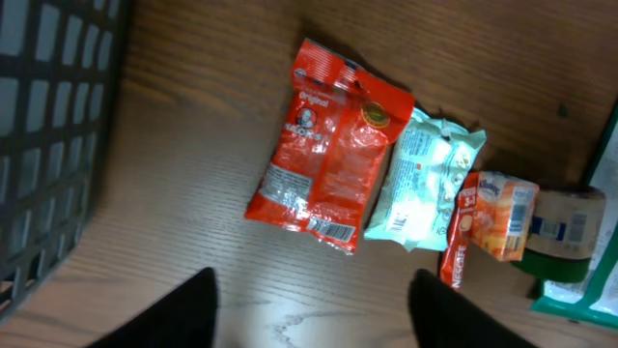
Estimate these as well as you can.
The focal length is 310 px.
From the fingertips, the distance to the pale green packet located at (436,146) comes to 22.8 centimeters.
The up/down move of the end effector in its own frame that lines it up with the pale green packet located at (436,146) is 3.0 centimeters down.
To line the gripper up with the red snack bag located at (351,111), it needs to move 3.3 centimeters to the right.
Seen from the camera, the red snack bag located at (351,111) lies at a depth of 26.1 centimeters.
